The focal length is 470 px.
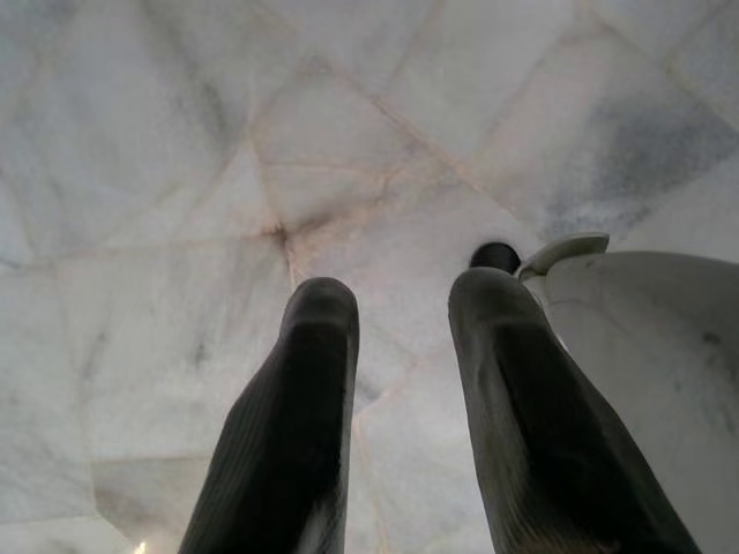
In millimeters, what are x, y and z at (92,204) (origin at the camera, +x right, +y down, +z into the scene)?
(-406, -104, 679)

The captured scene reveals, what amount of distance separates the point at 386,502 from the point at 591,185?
1.676 ft

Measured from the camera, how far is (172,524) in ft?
2.36

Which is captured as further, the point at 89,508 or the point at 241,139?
the point at 89,508

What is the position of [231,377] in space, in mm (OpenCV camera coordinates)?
(-205, 147, 681)

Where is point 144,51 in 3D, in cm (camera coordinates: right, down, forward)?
(-31.5, -31.1, 64.6)

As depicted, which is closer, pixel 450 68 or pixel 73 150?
pixel 450 68

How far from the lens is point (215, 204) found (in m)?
0.66

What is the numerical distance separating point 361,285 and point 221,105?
312mm

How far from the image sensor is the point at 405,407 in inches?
25.52

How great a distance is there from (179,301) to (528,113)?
1.773 ft

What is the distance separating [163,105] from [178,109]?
0.02m

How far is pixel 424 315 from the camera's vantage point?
0.63 m

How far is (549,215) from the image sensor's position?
60.0 cm

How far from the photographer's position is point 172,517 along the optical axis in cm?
71.7

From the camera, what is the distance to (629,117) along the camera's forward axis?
1.906ft

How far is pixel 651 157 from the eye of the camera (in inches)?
22.88

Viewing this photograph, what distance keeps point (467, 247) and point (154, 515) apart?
2.041 feet

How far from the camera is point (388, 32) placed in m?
0.61

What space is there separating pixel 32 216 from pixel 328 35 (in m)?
0.51

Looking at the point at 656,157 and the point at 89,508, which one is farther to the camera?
the point at 89,508
